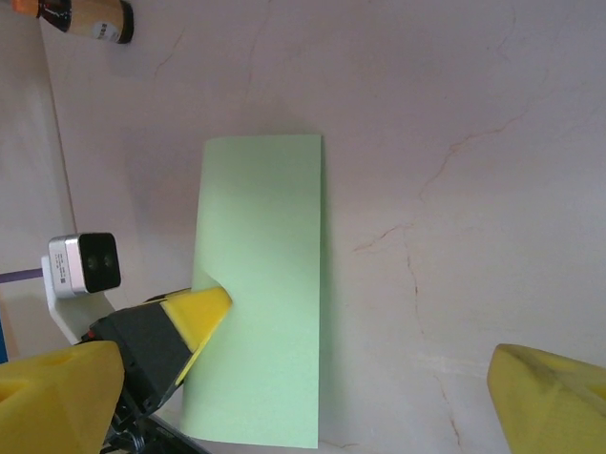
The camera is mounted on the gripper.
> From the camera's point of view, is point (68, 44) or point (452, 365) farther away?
point (68, 44)
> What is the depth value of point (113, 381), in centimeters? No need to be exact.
9 cm
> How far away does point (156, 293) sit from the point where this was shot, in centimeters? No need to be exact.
45 cm
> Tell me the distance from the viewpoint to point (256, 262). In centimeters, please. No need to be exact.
25 cm
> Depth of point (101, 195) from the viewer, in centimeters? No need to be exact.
55 cm
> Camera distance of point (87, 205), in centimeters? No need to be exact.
61 cm
